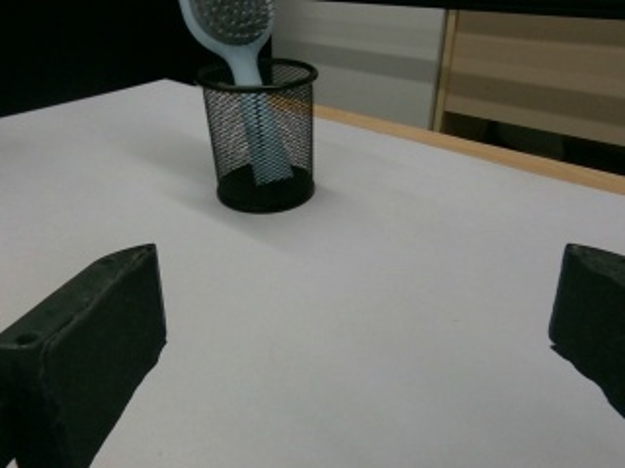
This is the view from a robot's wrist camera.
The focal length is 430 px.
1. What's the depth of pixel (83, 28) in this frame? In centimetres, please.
101.0 cm
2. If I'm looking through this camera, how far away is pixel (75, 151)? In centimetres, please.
44.3 cm
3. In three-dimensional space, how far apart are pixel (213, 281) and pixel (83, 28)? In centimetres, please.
103.0 cm
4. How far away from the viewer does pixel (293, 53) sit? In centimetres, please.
177.0 cm
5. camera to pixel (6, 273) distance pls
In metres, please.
0.273 m
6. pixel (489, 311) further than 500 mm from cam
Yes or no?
No
